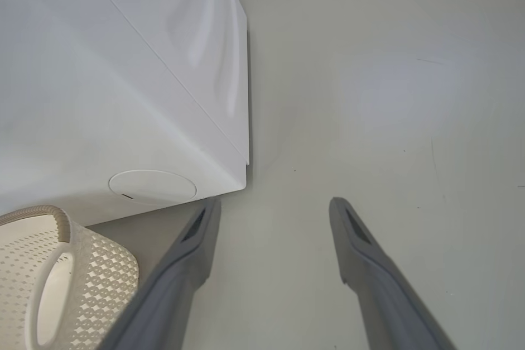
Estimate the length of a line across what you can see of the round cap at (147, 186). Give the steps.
Actual size ~ 10.6 cm
Endpoints: (111, 178), (194, 196)
Size in the image = sqrt((194 - 111)**2 + (196 - 178)**2) = 85 px
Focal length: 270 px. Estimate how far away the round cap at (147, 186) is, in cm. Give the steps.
Depth = focal length * actual size / size in the image = 270 * 10.6 / 85 = 33.7 cm
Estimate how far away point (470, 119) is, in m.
0.31
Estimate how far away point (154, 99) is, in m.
0.23
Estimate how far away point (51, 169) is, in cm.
30.1
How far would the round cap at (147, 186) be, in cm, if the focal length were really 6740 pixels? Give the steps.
Depth = focal length * actual size / size in the image = 6740 * 10.6 / 85 = 840.5 cm
